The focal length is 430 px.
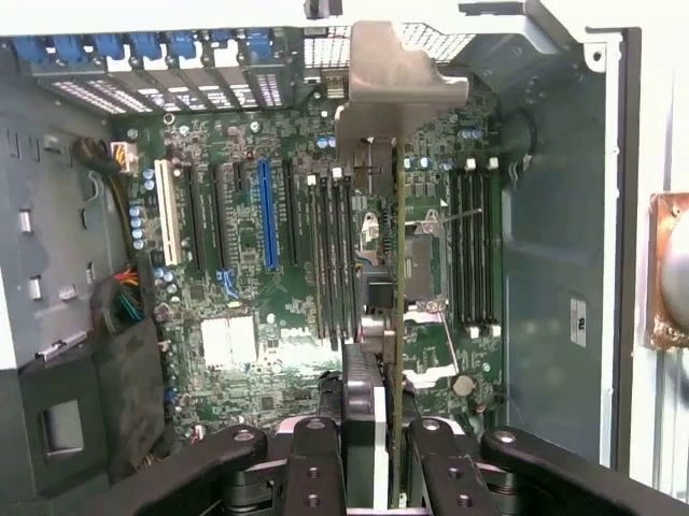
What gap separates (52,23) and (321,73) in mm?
179

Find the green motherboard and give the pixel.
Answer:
(248, 355)

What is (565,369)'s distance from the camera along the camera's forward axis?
29.1 centimetres

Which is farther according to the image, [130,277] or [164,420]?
[164,420]

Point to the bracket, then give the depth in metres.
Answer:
[393,82], 0.091 metres

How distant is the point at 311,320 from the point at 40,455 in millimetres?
209

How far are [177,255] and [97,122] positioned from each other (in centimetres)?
11.8

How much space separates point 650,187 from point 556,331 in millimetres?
219

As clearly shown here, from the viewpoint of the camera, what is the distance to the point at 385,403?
123mm

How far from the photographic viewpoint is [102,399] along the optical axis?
0.258 metres

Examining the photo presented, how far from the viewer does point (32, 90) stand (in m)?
0.249

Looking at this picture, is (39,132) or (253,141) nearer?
(39,132)

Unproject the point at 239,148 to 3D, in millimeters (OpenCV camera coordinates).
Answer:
(-87, -96, 356)

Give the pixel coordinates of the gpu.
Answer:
(398, 270)

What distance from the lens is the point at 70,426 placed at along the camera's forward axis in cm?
24.3

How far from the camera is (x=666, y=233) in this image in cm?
40.9

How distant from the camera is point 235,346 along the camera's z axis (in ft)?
1.215

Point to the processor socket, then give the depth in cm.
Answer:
(425, 270), 37.9 cm

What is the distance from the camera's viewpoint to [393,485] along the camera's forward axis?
0.115m

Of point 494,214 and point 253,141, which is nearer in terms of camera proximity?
point 253,141

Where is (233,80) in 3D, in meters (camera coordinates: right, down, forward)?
(-0.072, -0.119, 0.275)
